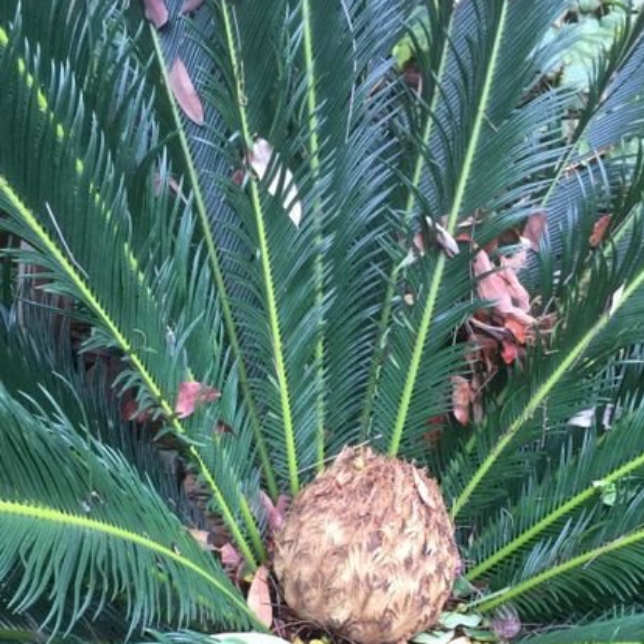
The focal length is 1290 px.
(1) Along the viewing direction, how far away is the curled dry leaf seen at x=277, y=181? Answer in a sentence.
Solution: In camera coordinates, the curled dry leaf seen at x=277, y=181 has a depth of 1.58 m.
(2) What's the distance from my viewpoint to the brown cone seen at x=367, y=549? Answer in a sentence.
Solution: Relative to the camera, the brown cone seen at x=367, y=549 sits at a depth of 1.58 m.
(3) Tell me the distance from the viewpoint to the spot at x=176, y=22. Answer in a sentence.
Solution: Relative to the camera, the spot at x=176, y=22 sits at a depth of 1.61 m.
(4) Which is the closer of the two, the spot at x=512, y=322 or the spot at x=11, y=14? Answer in a sentence.
Solution: Of the spot at x=512, y=322 and the spot at x=11, y=14, the shallower in depth is the spot at x=11, y=14.
(5) What distance is the spot at x=319, y=7 from the camera at? Answer in a sentence.
Solution: Relative to the camera, the spot at x=319, y=7 sits at a depth of 1.61 m.
